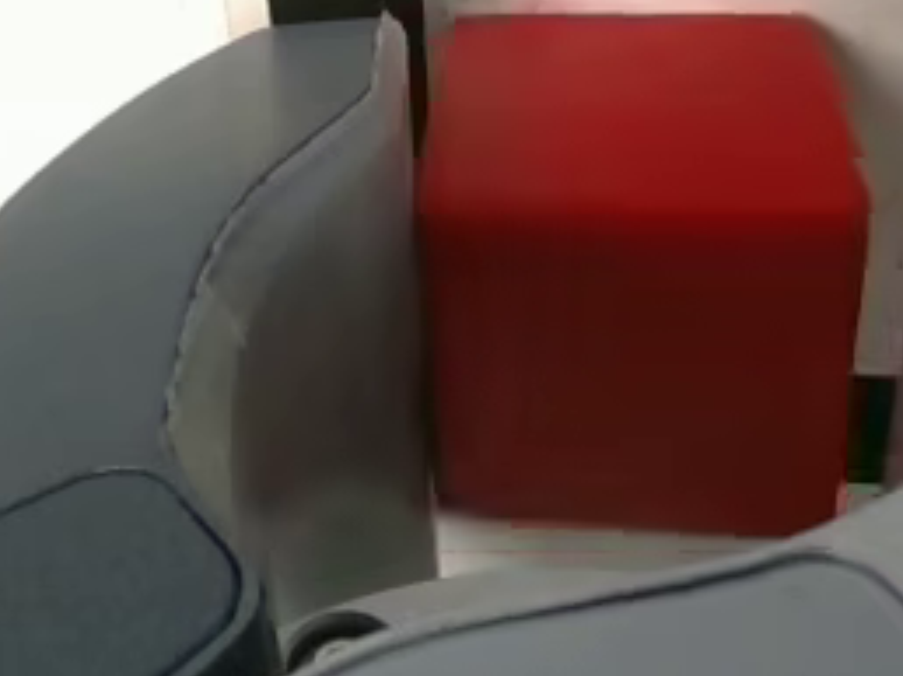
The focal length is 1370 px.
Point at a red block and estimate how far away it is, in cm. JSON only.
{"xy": [645, 194], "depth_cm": 11.8}
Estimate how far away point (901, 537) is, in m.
0.06
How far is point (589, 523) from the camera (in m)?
0.13
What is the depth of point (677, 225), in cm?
11.7
